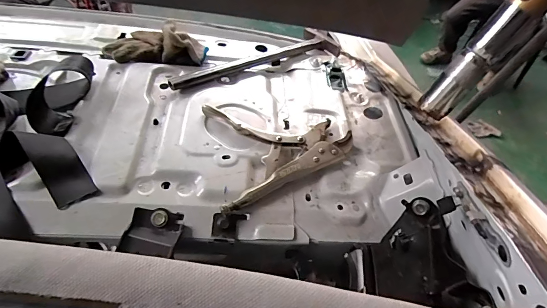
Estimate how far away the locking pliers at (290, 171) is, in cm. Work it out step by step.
Edge pixels: (202, 107), (351, 148)
Actual span across the view ≈ 21.7 cm
Span in the image = √((351 - 202)² + (148 - 107)²) = 155 px
Focal length ≈ 350 px
Distance from the camera = focal length × actual span / span in the image = 350 × 21.7 / 155 = 49.0 cm
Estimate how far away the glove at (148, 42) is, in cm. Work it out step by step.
Edge pixels: (103, 46), (208, 50)
Actual span across the view ≈ 17.5 cm
Span in the image = √((208 - 103)² + (50 - 46)²) = 105 px
Distance from the camera = focal length × actual span / span in the image = 350 × 17.5 / 105 = 58.3 cm
